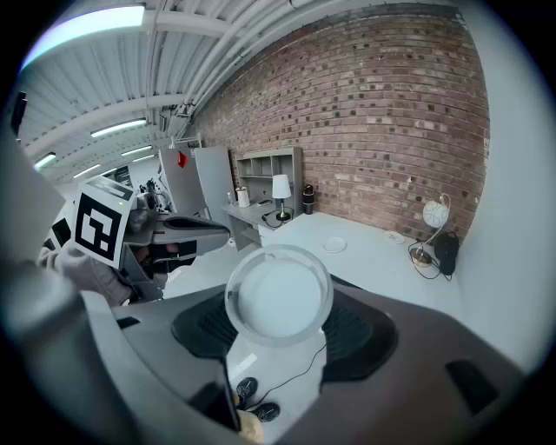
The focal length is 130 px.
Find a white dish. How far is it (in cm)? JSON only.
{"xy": [334, 245], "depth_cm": 74.7}
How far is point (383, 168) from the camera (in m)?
0.713
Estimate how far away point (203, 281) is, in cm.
142.3
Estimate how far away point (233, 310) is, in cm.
6.6
